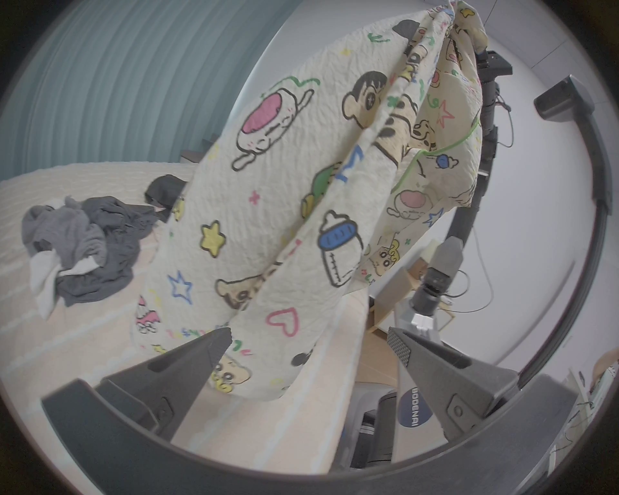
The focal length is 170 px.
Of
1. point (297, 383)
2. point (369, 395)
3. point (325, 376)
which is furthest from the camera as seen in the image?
point (369, 395)

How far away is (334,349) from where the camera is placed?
338 mm

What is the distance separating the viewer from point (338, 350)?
0.34m

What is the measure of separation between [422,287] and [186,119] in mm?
1889

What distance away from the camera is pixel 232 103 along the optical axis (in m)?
1.22

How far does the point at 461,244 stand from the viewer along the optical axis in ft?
1.11

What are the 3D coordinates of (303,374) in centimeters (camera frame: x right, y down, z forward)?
(-0.9, 23.1, 25.8)

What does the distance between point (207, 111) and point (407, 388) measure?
2063 mm

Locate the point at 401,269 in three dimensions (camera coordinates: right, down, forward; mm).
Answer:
(690, 167, 1143)

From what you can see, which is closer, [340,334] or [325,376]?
[325,376]

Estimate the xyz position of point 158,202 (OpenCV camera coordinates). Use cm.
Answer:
(-49.5, -14.9, 42.4)

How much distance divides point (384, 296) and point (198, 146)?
2160 millimetres

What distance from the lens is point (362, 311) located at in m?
0.52

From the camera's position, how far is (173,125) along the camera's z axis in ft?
2.94

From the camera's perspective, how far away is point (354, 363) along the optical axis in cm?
33.1

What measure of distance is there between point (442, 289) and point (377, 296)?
3.259 feet

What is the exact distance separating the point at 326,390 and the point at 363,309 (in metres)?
0.33

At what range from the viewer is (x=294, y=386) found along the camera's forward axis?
0.761 ft

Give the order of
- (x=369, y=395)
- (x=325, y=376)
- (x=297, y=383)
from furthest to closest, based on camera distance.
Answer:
(x=369, y=395)
(x=325, y=376)
(x=297, y=383)

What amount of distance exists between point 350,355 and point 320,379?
0.11m

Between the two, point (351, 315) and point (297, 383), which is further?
point (351, 315)

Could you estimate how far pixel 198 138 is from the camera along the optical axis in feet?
4.07
